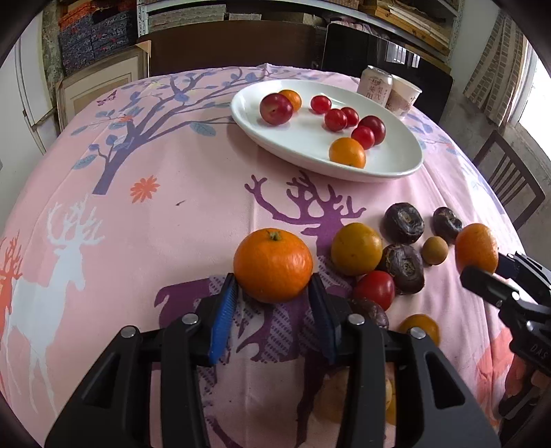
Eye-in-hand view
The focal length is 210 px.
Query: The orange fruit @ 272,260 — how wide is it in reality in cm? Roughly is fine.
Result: 4
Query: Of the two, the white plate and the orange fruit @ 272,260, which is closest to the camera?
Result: orange fruit
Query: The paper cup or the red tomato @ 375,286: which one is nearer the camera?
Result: red tomato
